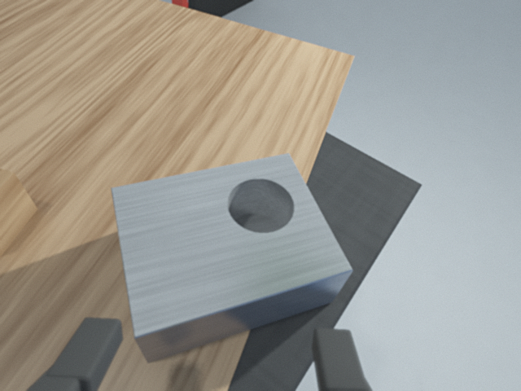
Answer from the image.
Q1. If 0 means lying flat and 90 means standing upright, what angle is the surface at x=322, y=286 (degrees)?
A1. 90

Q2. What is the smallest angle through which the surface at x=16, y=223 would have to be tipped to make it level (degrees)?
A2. 90

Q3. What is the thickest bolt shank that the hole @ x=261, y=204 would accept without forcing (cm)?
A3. 3.1

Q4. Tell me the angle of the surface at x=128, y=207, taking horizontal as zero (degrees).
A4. 0

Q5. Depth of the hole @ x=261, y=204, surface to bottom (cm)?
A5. 3.1

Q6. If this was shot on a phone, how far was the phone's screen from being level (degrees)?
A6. 38

